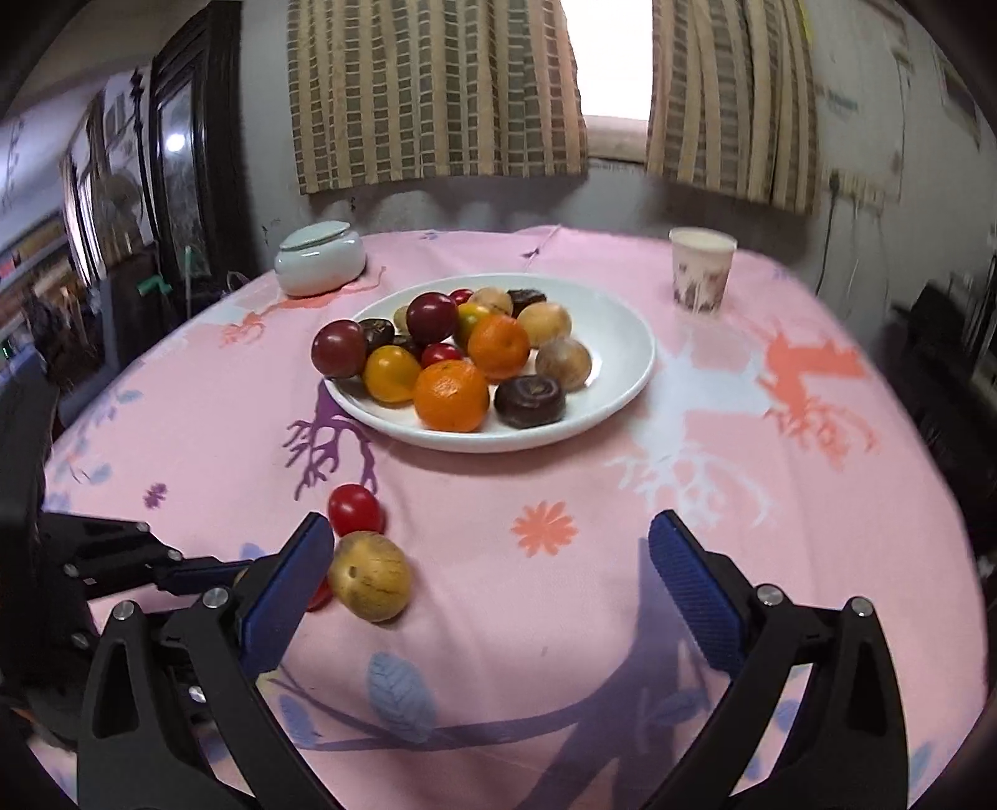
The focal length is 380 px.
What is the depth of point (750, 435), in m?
0.21
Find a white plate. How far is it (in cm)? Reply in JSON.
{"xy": [617, 338], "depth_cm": 30.1}
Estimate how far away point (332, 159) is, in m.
0.91
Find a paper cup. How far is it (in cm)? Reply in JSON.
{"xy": [701, 254], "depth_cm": 30.1}
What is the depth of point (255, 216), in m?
1.20
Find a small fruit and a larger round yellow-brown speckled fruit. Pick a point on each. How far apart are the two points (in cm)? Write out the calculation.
Small fruit: pixel (452, 397), depth ≈ 21.4 cm
Larger round yellow-brown speckled fruit: pixel (368, 575), depth ≈ 13.7 cm
Gap in the image plane ≈ 7.7 cm
Depth gap = 21.4 − 13.7 = 7.7 cm
Straight-line distance = √(gap in the image plane² + depth gap²) = √(7.7² + 7.7²) = 10.9 cm
